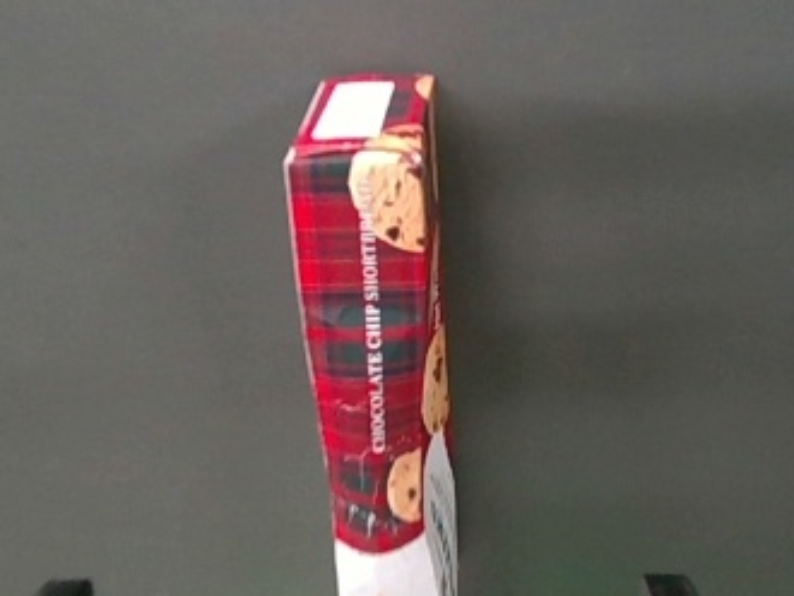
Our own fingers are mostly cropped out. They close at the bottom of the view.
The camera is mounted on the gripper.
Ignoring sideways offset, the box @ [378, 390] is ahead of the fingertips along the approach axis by 13.7 centimetres.
